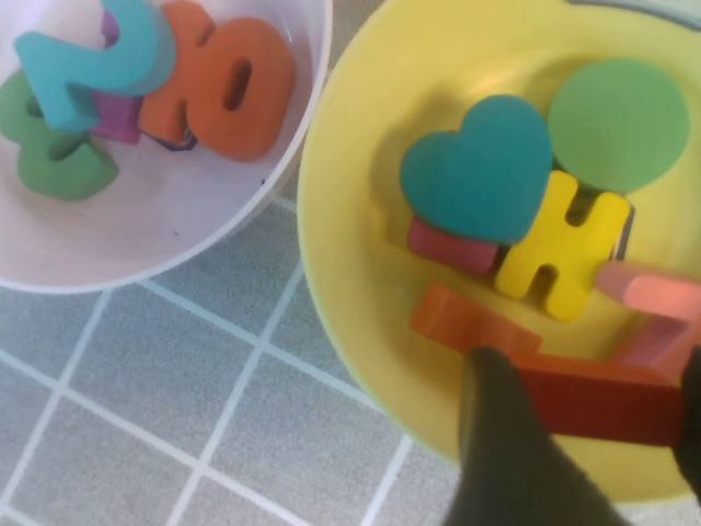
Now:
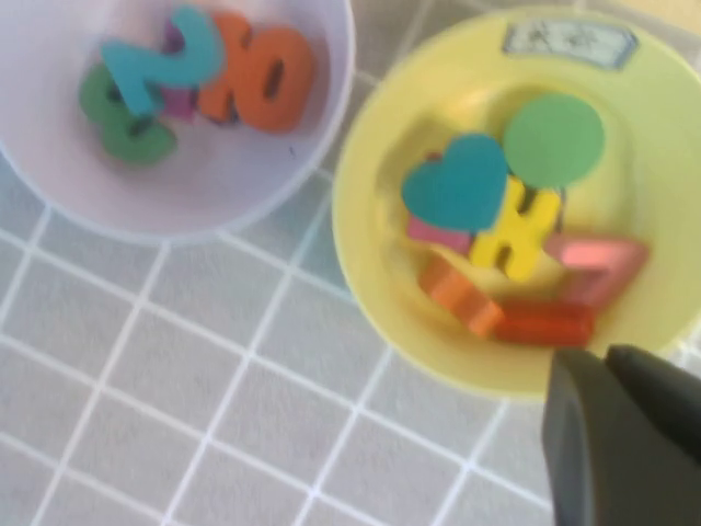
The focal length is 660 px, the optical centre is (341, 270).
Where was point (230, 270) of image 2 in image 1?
[180, 344]
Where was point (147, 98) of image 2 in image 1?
[70, 106]
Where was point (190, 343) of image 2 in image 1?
[121, 447]
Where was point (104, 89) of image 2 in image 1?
[23, 101]
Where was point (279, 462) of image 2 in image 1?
out of view
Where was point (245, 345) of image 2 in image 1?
[197, 453]
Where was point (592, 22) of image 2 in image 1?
out of view
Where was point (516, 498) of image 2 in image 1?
out of view
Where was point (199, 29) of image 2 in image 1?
[137, 14]
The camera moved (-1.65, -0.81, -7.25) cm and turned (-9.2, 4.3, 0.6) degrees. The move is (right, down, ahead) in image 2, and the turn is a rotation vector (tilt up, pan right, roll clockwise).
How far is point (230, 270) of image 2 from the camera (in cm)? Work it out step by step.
Match in image 1: (180, 344)
Lens distortion: small
Corrected for the turn = (180, 344) rotated by (9.2, -4.3, -0.6) degrees = (128, 240)
Shift in x = 128 − 230 = -102 px
Pixels from centre = 128 − 341 = -213 px
Depth = (focal length × move right − pixels from centre × move ahead) / shift = (660 × (-1.65) − (-213) × (-7.25)) / (-102) = (-1089 − 1544.25) / (-102) = -2633.25 / (-102) = 25.8 cm
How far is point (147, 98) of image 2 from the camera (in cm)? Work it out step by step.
Match in image 1: (70, 106)
Lens distortion: small
Corrected for the turn = (70, 106) rotated by (9.2, -4.3, -0.6) degrees = (-10, -17)
Shift in x = -10 − 147 = -157 px
Pixels from centre = -10 − 341 = -351 px
Depth = (focal length × move right − pixels from centre × move ahead) / shift = (660 × (-1.65) − (-351) × (-7.25)) / (-157) = (-1089 − 2544.75) / (-157) = -3633.75 / (-157) = 23.1 cm
